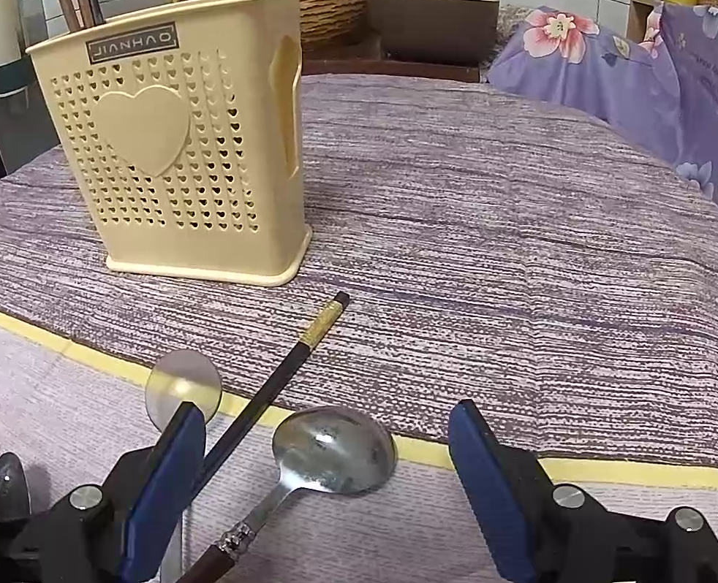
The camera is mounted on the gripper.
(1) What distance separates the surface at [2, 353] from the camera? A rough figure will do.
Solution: 203 millimeters
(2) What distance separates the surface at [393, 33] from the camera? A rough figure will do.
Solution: 674 millimeters
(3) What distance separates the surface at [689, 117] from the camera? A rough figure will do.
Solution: 664 millimeters
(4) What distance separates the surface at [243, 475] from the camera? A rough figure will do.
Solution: 161 millimeters
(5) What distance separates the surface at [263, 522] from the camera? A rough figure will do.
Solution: 143 millimeters
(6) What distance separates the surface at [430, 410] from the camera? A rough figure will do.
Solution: 185 millimeters
